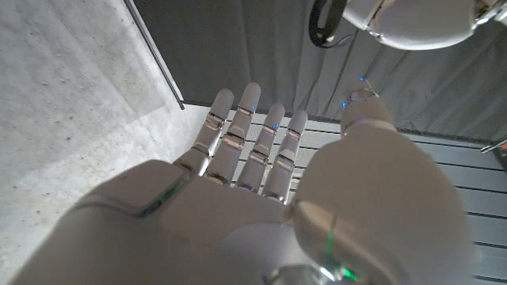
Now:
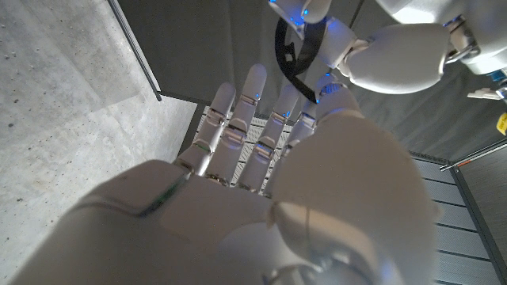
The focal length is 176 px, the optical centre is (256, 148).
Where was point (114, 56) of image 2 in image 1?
[143, 72]
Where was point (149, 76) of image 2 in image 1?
[173, 87]
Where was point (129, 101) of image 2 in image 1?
[157, 112]
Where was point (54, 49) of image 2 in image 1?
[96, 71]
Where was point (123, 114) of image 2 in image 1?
[152, 124]
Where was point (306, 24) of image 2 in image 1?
out of view
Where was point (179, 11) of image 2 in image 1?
[197, 23]
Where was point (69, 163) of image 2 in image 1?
[112, 170]
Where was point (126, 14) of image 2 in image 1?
[151, 33]
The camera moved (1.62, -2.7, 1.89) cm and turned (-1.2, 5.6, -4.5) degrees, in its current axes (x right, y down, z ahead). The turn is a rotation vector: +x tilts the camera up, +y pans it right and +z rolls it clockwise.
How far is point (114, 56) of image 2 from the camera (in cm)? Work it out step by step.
In image 1: (143, 72)
Lens distortion: small, but non-square pixels can throw off triangulation
Depth ≈ 68.0 cm
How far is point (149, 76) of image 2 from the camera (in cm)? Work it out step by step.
In image 1: (173, 87)
Lens distortion: small, but non-square pixels can throw off triangulation
Depth ≈ 81.8 cm
